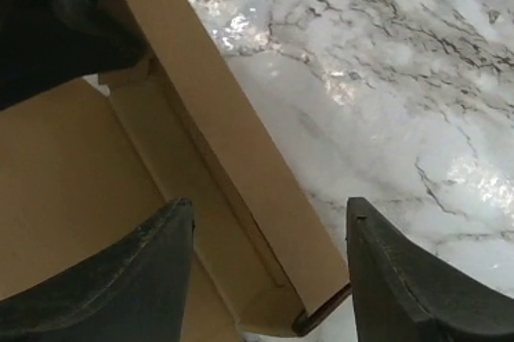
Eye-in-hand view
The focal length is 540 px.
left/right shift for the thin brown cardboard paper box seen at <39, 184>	left 9 centimeters
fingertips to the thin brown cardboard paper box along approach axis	5 centimeters
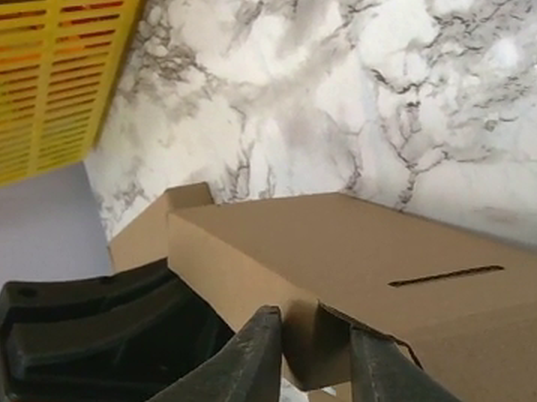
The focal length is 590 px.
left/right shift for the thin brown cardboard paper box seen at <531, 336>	right 5 centimeters
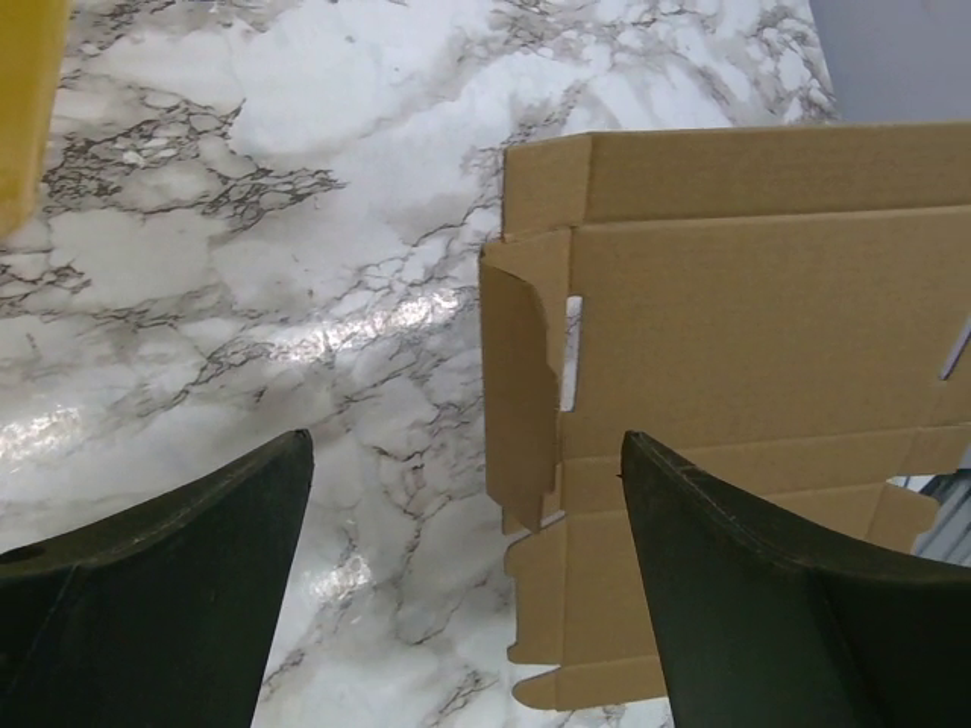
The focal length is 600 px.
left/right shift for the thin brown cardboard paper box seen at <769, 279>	right 9 centimeters
